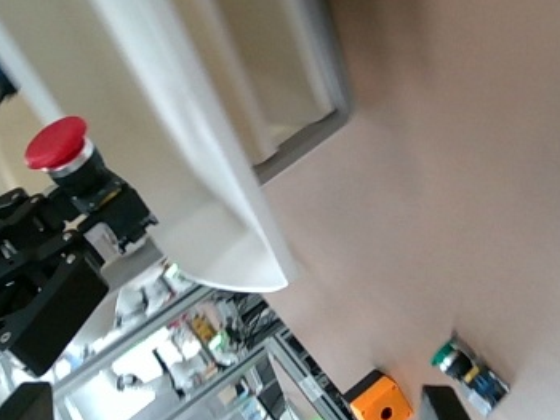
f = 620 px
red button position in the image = (68,147)
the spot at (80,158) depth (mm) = 373
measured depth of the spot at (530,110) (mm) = 353
